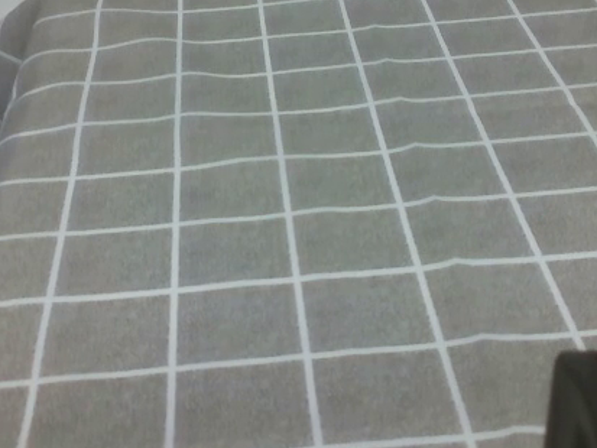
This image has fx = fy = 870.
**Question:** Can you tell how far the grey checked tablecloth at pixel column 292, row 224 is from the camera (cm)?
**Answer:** The camera is 37.3 centimeters from the grey checked tablecloth at pixel column 292, row 224.

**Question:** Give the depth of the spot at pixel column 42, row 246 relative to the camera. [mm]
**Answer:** Roughly 367 millimeters.

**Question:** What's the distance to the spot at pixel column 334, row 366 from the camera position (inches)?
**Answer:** Approximately 12.4 inches.

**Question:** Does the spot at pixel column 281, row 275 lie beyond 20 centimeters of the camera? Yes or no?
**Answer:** Yes

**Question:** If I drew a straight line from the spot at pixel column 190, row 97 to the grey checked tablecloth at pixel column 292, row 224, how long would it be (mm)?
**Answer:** About 113 millimeters apart.

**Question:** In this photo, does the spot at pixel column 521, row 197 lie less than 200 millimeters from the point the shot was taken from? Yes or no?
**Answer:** No

